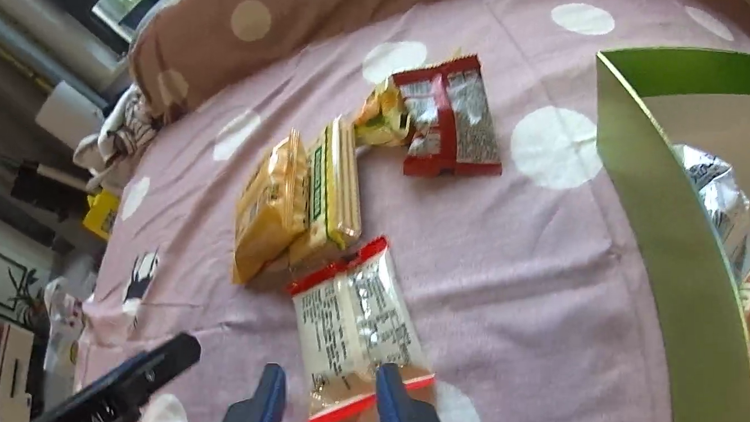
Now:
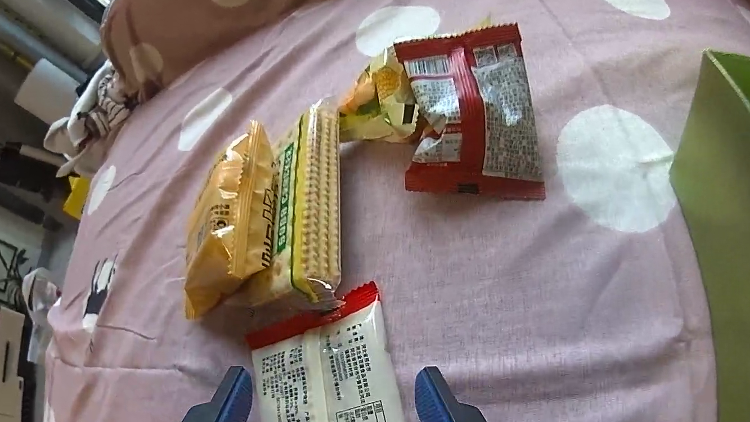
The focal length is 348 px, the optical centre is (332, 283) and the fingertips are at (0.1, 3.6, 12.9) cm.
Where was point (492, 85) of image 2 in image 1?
[460, 99]
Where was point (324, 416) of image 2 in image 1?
[353, 326]
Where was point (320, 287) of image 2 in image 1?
[349, 236]
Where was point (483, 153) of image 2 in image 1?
[456, 146]
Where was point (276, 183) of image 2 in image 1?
[309, 174]
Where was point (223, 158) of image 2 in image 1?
[269, 156]
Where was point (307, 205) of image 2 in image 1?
[335, 184]
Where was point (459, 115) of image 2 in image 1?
[438, 121]
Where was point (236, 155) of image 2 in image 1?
[280, 153]
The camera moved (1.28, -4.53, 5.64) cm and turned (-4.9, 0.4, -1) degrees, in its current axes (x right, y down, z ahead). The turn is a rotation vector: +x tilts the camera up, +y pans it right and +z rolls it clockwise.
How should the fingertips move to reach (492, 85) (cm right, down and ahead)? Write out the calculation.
Same point in image 1: (460, 99)
Lens distortion: noticeable, but triangulation still works here
Corrected for the turn = (460, 99) rotated by (4.9, -0.4, 1) degrees = (467, 62)
Parallax in x = 467 − 492 = -25 px
Pixels from centre = 467 − 332 = 135 px
Depth = (focal length × move right − pixels from centre × move ahead) / parallax = (348 × 1.28 − 135 × 5.64) / (-25) = (445.44 − 761.4) / (-25) = -315.96 / (-25) = 12.6 cm
Right of the camera ≈ 7.2 cm
Down from the camera ≈ -8.9 cm
Offset = (right, down, depth) − fingertips = (7.2, -8.9, 12.6) − (0.1, 3.6, 12.9) = (7.1, -12.5, -0.3) cm
Between the fingers? no
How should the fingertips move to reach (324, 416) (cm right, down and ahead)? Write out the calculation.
Same point in image 1: (353, 326)
Lens distortion: small
Corrected for the turn = (353, 326) rotated by (4.9, -0.4, 1) degrees = (350, 296)
Parallax in y = 296 − 416 = -120 px
Pixels from centre = 296 − 283 = 13 px
Depth = (focal length × move down − pixels from centre × move ahead) / parallax = (348 × (-4.53) − 13 × 5.64) / (-120) = (-1576.44 − 73.32) / (-120) = -1649.76 / (-120) = 13.7 cm
Right of the camera ≈ -0.4 cm
Down from the camera ≈ 5.5 cm
Offset = (right, down, depth) − fingertips = (-0.4, 5.5, 13.7) − (0.1, 3.6, 12.9) = (-0.5, 1.9, 0.8) cm
Between the fingers? no
